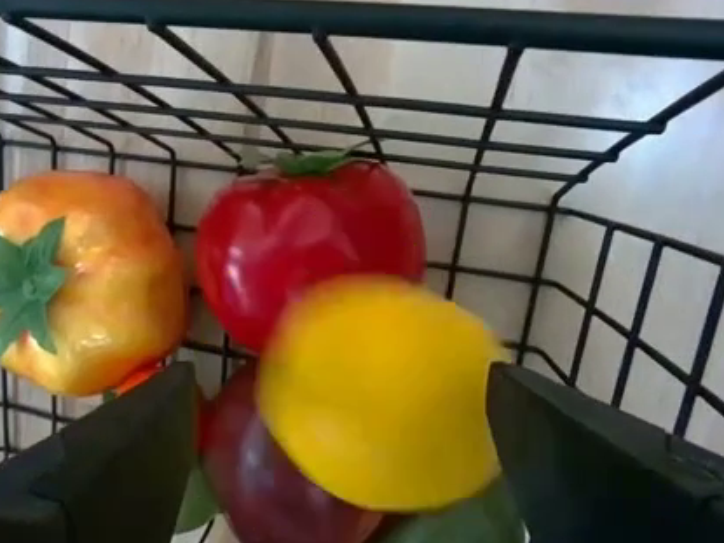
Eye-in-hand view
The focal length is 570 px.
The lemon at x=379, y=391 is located 2 centimeters from the end effector's fingertips.
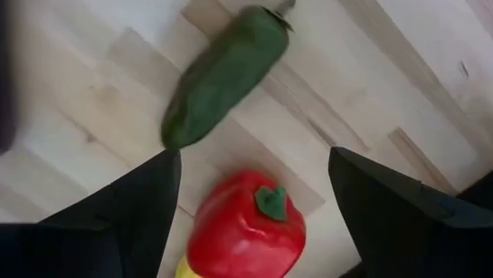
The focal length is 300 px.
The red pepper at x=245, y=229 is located 10 centimeters from the end effector's fingertips.
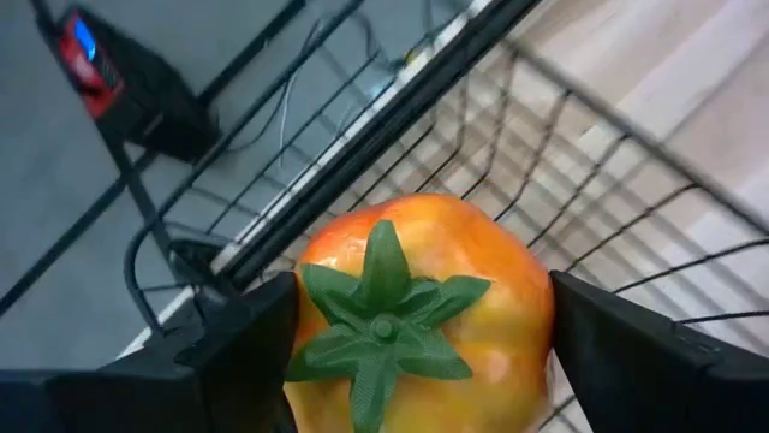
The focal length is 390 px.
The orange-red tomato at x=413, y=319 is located 2 centimeters from the end effector's fingertips.
